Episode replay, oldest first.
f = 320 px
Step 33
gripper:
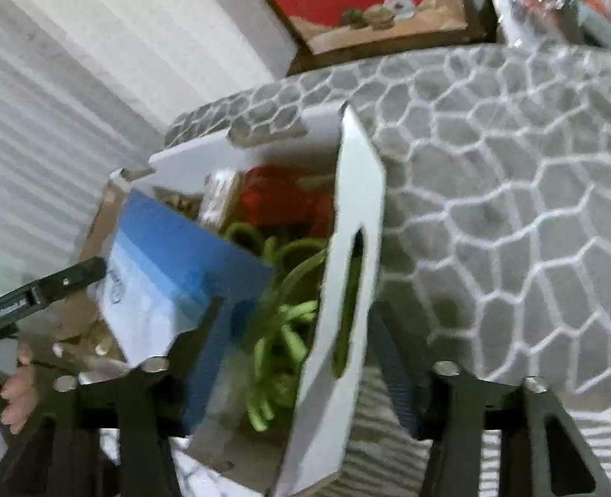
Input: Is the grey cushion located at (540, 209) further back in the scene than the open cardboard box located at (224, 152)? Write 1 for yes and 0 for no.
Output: 0
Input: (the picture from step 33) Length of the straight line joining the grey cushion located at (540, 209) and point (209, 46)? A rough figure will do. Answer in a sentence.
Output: The distance is about 50 cm.
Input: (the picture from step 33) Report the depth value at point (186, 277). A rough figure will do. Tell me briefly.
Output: Looks like 15 cm.
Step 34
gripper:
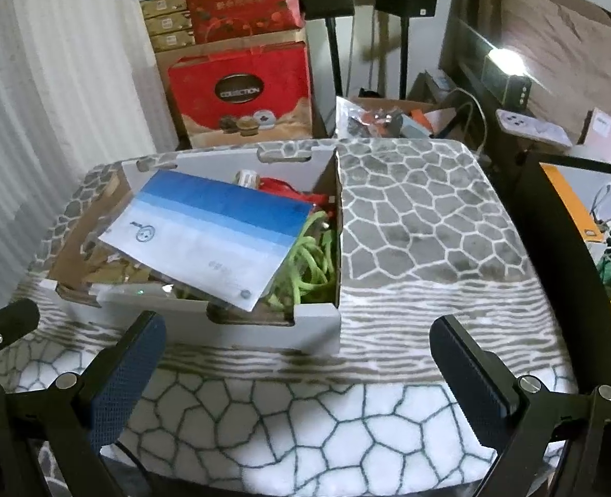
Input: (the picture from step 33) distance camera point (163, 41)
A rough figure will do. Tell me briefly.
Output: Close to 36 cm.
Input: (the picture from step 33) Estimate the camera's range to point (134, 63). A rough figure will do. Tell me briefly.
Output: Around 33 cm.
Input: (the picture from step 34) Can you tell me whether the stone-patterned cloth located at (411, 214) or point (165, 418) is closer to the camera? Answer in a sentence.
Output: Point (165, 418) is closest.
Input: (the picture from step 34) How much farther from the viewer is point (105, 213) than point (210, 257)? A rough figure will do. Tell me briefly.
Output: 6 cm behind.
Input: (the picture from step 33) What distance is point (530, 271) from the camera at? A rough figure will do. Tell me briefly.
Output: Maybe 13 cm.
